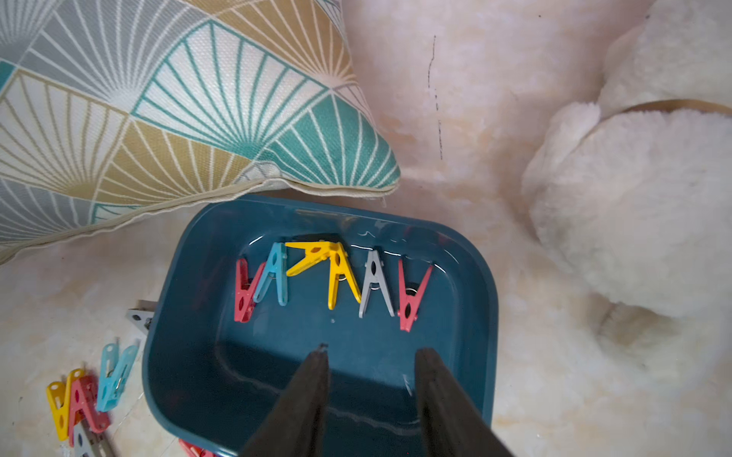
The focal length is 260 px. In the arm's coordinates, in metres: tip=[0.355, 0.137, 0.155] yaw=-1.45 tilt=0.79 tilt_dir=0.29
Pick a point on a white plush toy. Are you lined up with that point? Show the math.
White plush toy: at (626, 191)
Going straight down, the gripper lands at: (395, 339)
Gap right in the picture ≈ 0.130 m
Gap up in the picture ≈ 0.078 m
Picture right, in the arm's axes = (cos(yaw), sin(yaw)) = (cos(-1.45), sin(-1.45)) = (0.121, -0.993)
Picture up, in the arm's axes = (-sin(yaw), cos(yaw)) = (0.993, 0.121)
Move = gap right · picture right + gap up · picture up = 0.130 · (0.121, -0.993) + 0.078 · (0.993, 0.121) = (0.093, -0.120) m
Target = tip + move = (0.355, 0.137) + (0.093, -0.120) = (0.448, 0.017) m
Length of the move = √(0.093² + (-0.120)²) = 0.152 m
Lined up (within 0.02 m)? 0.152 ≥ 0.02, so no
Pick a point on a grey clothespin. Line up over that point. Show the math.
Grey clothespin: at (374, 272)
Going straight down, the gripper lands at: (395, 339)
Gap right in the picture ≈ -0.018 m
Gap up in the picture ≈ 0.055 m
Picture right, in the arm's axes = (cos(yaw), sin(yaw)) = (cos(-1.45), sin(-1.45)) = (0.121, -0.993)
Picture up, in the arm's axes = (-sin(yaw), cos(yaw)) = (0.993, 0.121)
Move = gap right · picture right + gap up · picture up = -0.018 · (0.121, -0.993) + 0.055 · (0.993, 0.121) = (0.052, 0.025) m
Target = tip + move = (0.355, 0.137) + (0.052, 0.025) = (0.407, 0.162) m
Length of the move = √(0.052² + 0.025²) = 0.058 m
Lined up already (within 0.02 m)? 0.058 ≥ 0.02, so no
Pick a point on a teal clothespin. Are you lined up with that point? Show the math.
Teal clothespin: at (115, 370)
Going straight down, the gripper lands at: (395, 339)
Gap right in the picture ≈ -0.278 m
Gap up in the picture ≈ -0.033 m
Picture right, in the arm's axes = (cos(yaw), sin(yaw)) = (cos(-1.45), sin(-1.45)) = (0.121, -0.993)
Picture up, in the arm's axes = (-sin(yaw), cos(yaw)) = (0.993, 0.121)
Move = gap right · picture right + gap up · picture up = -0.278 · (0.121, -0.993) + (-0.033) · (0.993, 0.121) = (-0.066, 0.272) m
Target = tip + move = (0.355, 0.137) + (-0.066, 0.272) = (0.289, 0.409) m
Length of the move = √((-0.066)² + 0.272²) = 0.280 m
Lined up (within 0.02 m)? 0.280 ≥ 0.02, so no
